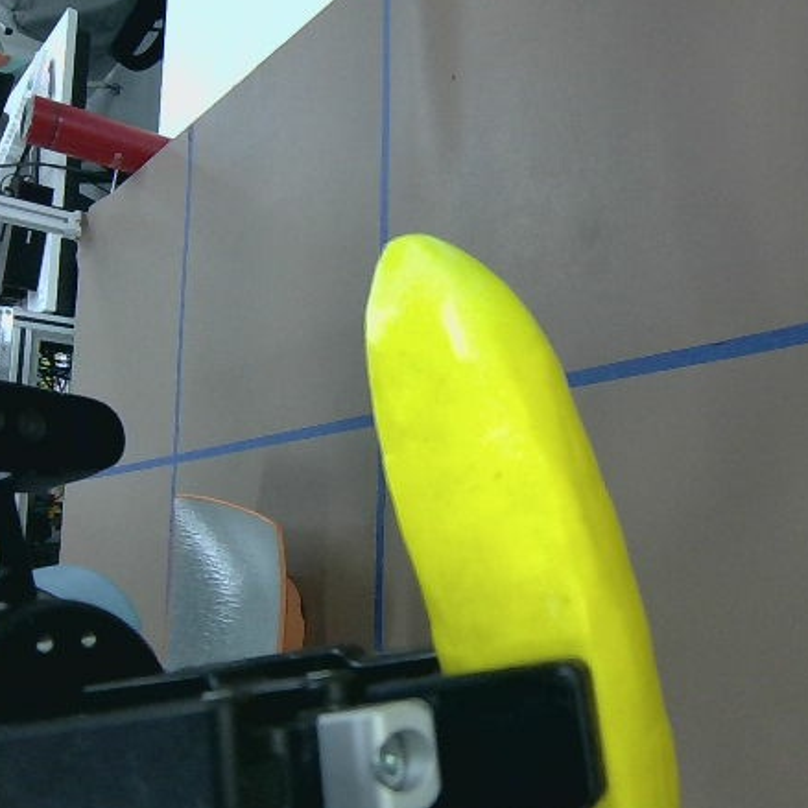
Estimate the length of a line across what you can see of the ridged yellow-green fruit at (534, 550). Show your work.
Physical size ~ 3.7 cm
Opposite edges: (418, 577), (620, 531)
Size in the image = sqrt((620 - 418)**2 + (577 - 531)**2) = 207 px
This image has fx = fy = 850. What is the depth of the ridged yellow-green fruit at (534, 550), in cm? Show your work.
Depth = focal length * physical size / size in the image = 850 * 3.7 / 207 = 15.2 cm
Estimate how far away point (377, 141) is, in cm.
74.5
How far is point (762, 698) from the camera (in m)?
0.416
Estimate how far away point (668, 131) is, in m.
0.499
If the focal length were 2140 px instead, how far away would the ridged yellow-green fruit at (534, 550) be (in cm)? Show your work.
Depth = focal length * physical size / size in the image = 2140 * 3.7 / 207 = 38.3 cm
